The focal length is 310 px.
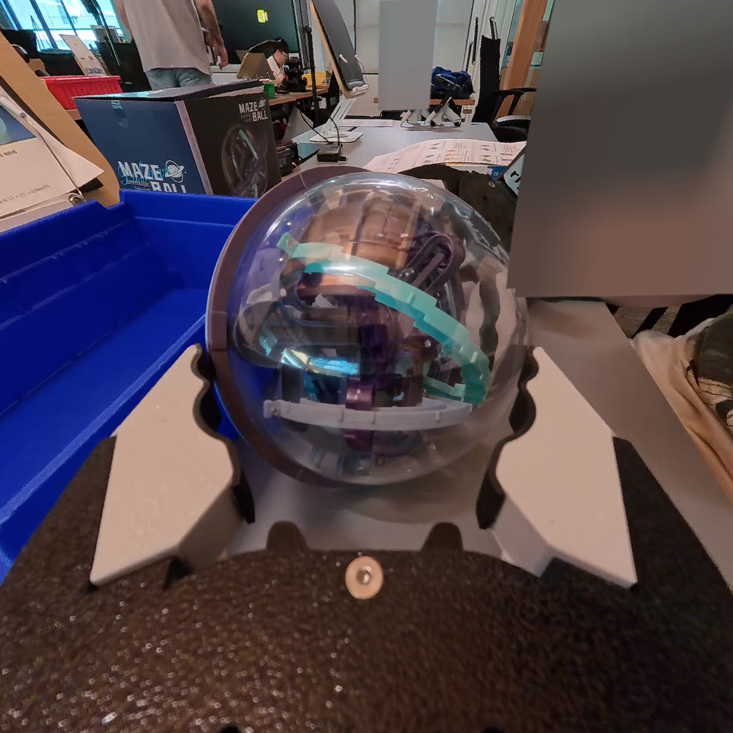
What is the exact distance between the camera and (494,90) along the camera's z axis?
8.267 ft

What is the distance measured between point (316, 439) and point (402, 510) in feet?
0.301

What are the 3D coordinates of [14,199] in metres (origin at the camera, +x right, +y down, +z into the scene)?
(-0.279, -0.132, 0.244)

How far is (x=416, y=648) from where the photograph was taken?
4.3cm

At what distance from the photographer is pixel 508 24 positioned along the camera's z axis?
4.873 metres

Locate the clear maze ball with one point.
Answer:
(365, 328)

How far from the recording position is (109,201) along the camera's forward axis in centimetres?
31.1

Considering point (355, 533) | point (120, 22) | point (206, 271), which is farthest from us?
point (120, 22)

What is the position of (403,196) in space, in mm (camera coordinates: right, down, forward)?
(15, -71, 128)

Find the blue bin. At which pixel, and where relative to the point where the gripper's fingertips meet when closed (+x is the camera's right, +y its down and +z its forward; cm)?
(99, 301), offset (-25.4, -4.8, 14.0)

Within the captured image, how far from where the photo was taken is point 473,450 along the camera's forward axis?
0.212 metres

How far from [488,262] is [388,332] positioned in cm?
5.5

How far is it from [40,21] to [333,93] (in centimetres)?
467.6

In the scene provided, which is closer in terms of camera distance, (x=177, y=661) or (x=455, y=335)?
(x=177, y=661)

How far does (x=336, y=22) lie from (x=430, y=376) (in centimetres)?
142.4

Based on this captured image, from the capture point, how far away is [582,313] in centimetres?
32.9

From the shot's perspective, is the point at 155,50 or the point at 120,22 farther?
the point at 120,22

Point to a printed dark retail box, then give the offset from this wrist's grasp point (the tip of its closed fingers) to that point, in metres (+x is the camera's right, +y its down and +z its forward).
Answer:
[179,146], offset (-0.223, -0.248, 0.213)

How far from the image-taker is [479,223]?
5.26 inches

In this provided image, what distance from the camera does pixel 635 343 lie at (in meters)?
0.375
